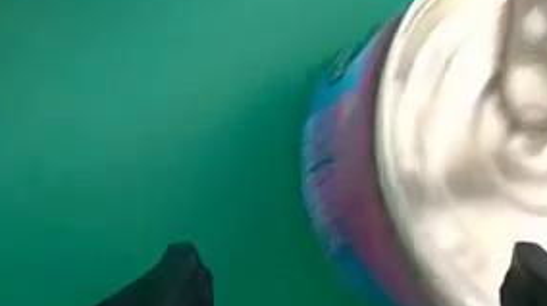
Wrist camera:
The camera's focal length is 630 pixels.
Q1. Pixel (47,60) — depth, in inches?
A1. Approximately 5.2in

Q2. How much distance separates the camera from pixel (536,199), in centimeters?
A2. Approximately 12.5cm

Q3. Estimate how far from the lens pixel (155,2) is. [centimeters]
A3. Approximately 14.5cm

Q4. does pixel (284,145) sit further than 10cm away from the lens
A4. Yes

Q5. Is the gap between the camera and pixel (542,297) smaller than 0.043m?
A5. No

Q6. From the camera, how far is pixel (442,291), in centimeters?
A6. Approximately 11.1cm

